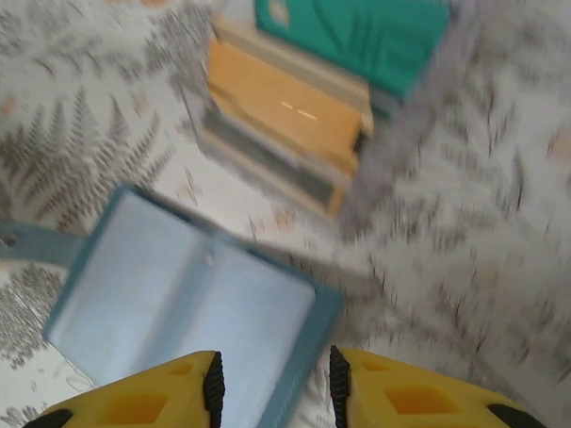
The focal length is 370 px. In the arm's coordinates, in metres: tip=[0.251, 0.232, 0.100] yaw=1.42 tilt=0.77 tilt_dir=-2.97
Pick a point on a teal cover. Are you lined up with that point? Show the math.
Teal cover: at (383, 40)
Going straight down, the gripper lands at: (320, 352)
Error right in the picture ~ 0.038 m
Error up in the picture ~ 0.117 m
Picture right, in the arm's axes = (cos(yaw), sin(yaw)) = (cos(1.42), sin(1.42)) = (0.150, 0.989)
Picture up, in the arm's axes = (-sin(yaw), cos(yaw)) = (-0.989, 0.150)
Move = error right * picture right + error up * picture up = 0.038 * (0.150, 0.989) + 0.117 * (-0.989, 0.150) = (-0.110, 0.055) m
Goal = tip + move = (0.251, 0.232) + (-0.110, 0.055) = (0.141, 0.287) m
Length of the move = sqrt((-0.110)**2 + 0.055**2) = 0.123 m
Lined up (within 0.02 m)? 0.123 >= 0.02, so no
